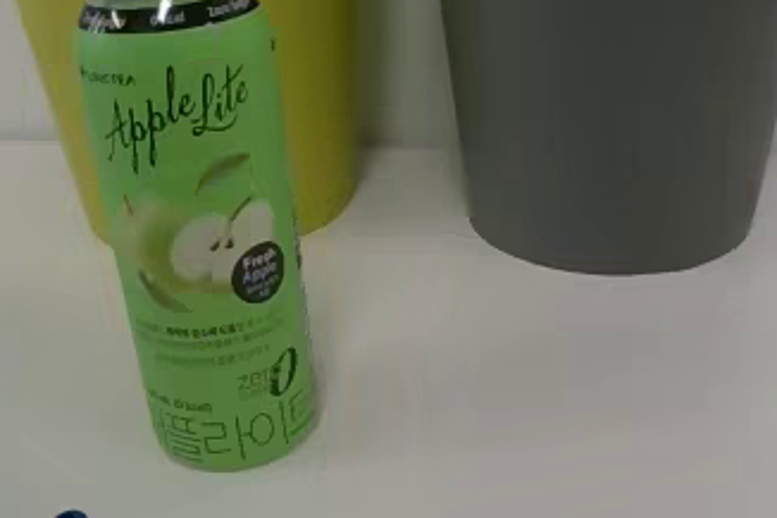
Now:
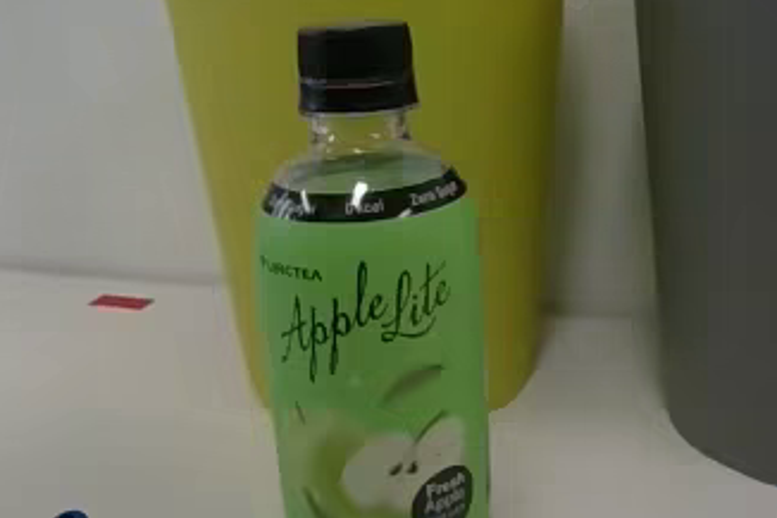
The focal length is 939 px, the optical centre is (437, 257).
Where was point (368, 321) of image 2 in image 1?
[179, 117]
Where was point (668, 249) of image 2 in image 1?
[460, 71]
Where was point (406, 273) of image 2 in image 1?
[209, 75]
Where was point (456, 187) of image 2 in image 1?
[249, 1]
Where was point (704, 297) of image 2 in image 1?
[490, 111]
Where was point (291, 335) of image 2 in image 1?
[114, 136]
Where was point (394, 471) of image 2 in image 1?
[214, 247]
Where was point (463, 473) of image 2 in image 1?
[274, 249]
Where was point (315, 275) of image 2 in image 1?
[130, 80]
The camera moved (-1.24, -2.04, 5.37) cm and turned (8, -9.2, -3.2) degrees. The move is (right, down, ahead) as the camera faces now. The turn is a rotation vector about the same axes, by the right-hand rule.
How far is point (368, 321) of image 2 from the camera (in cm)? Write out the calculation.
Same point in image 1: (179, 117)
Lens distortion: small
With the camera's turn undone = (179, 117) rotated by (-8, 9.2, 3.2) degrees = (342, 242)
Shift in y = 242 - 321 = -79 px
Pixels from centre = 242 - 257 = -15 px
Depth = (focal length * move down - pixels from centre * move ahead) / shift = (939 * (-2.04) - (-15) * 5.37) / (-79) = (-1915.56 - (-80.55)) / (-79) = -1835.01 / (-79) = 23.2 cm
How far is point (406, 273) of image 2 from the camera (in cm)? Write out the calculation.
Same point in image 1: (209, 75)
Lens distortion: small
With the camera's turn undone = (209, 75) rotated by (-8, 9.2, 3.2) degrees = (373, 204)
Shift in y = 204 - 273 = -69 px
Pixels from centre = 204 - 257 = -53 px
Depth = (focal length * move down - pixels from centre * move ahead) / shift = (939 * (-2.04) - (-53) * 5.37) / (-69) = (-1915.56 - (-284.61)) / (-69) = -1630.95 / (-69) = 23.6 cm
